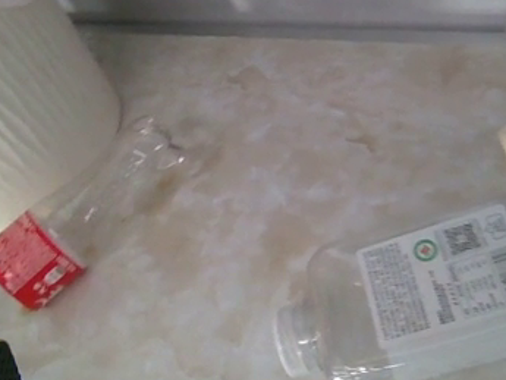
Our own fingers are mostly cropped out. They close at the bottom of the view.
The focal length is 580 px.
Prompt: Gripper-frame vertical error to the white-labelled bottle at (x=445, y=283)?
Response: 11.8 cm down

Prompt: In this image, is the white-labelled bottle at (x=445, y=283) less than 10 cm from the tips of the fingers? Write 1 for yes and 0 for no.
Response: 0

